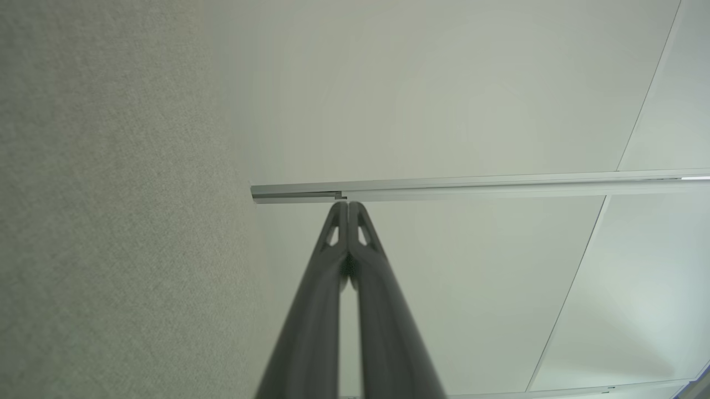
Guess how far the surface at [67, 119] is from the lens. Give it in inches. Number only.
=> 5.4
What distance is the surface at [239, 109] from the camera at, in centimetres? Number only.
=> 42.3
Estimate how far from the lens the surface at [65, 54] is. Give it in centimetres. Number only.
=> 13.6
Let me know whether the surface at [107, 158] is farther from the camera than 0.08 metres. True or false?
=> true
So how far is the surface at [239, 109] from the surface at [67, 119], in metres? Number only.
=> 0.301
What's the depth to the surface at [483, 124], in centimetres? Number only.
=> 59.0
